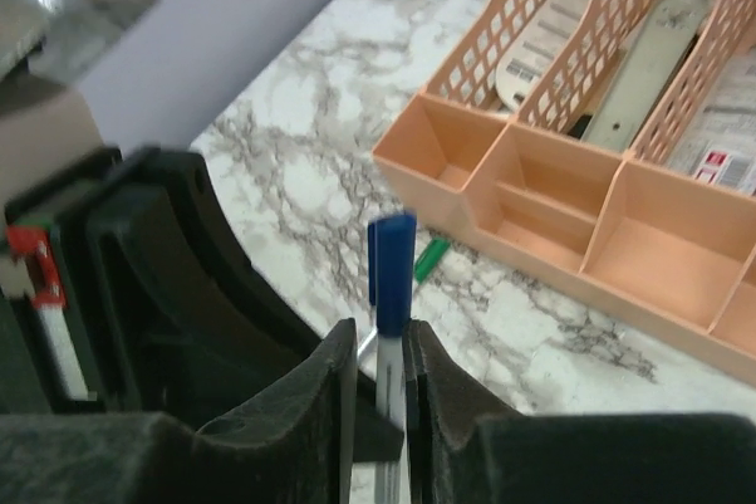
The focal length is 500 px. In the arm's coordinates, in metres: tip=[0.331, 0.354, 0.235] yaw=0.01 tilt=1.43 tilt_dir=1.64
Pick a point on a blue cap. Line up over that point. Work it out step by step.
Blue cap: pixel (394, 233)
Going straight down, the gripper lands at: (381, 328)
Error right in the picture ~ 0.013 m
Error up in the picture ~ 0.017 m
Picture right, in the arm's axes = (cos(yaw), sin(yaw)) = (cos(0.01), sin(0.01)) = (1.000, 0.010)
Picture up, in the arm's axes = (-sin(yaw), cos(yaw)) = (-0.010, 1.000)
Move = error right * picture right + error up * picture up = 0.013 * (1.000, 0.010) + 0.017 * (-0.010, 1.000) = (0.013, 0.017) m
New position = tip + move = (0.331, 0.354) + (0.013, 0.017) = (0.344, 0.371) m
Distance to move = sqrt(0.013**2 + 0.017**2) = 0.021 m
Already lined up (within 0.02 m)? 0.021 >= 0.02, so no
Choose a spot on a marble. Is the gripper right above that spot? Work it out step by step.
Marble: pixel (299, 186)
Going straight down, the gripper lands at: (381, 328)
Error right in the picture ~ -0.171 m
Error up in the picture ~ 0.266 m
Picture right, in the arm's axes = (cos(yaw), sin(yaw)) = (cos(0.01), sin(0.01)) = (1.000, 0.010)
Picture up, in the arm's axes = (-sin(yaw), cos(yaw)) = (-0.010, 1.000)
Move = error right * picture right + error up * picture up = -0.171 * (1.000, 0.010) + 0.266 * (-0.010, 1.000) = (-0.174, 0.264) m
New position = tip + move = (0.331, 0.354) + (-0.174, 0.264) = (0.157, 0.618) m
Distance to move = sqrt((-0.174)**2 + 0.264**2) = 0.316 m
Lined up (within 0.02 m)? 0.316 >= 0.02, so no
